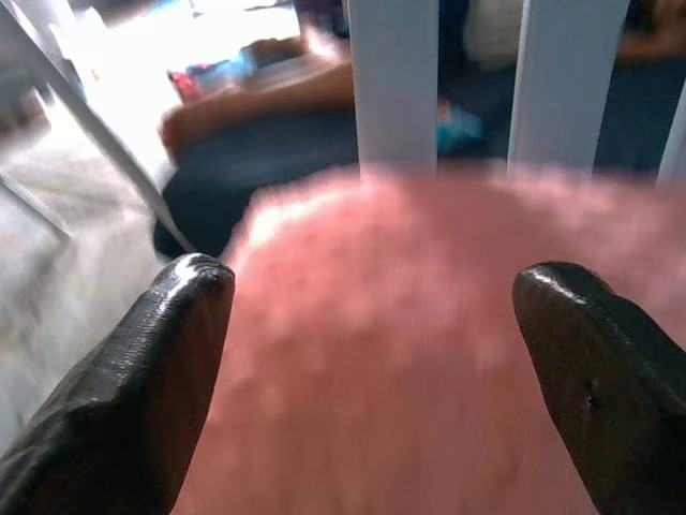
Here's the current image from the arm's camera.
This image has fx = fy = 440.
What's the distance to the spot at (434, 47) from the camera position? In centimetres, please. Tell me briefly.
I'd estimate 21.1 cm.
Can you estimate how far the spot at (532, 216) is from the spot at (314, 342)? In centimetres, please. Tell me briefly.
It's about 9.1 cm.
Tell me the distance between the spot at (434, 47) and the spot at (353, 412). In centimetres, please. Tell me briefly.
I'd say 18.1 cm.
Which has the larger depth value, the spot at (532, 216) or the spot at (314, 342)? Tell me briefly.
That would be the spot at (532, 216).
Give the 3D distance separating the spot at (584, 49) and the spot at (390, 91). In centimetres, please. Tell me briefly.
Straight line: 9.3 cm.
Depth estimate for the spot at (353, 412), please. In centimetres, please. Tell me briefly.
Depth: 10.2 cm.
Distance of the spot at (390, 91) from the lens? In centimetres, please. Tell me briefly.
Its depth is about 22.2 cm.
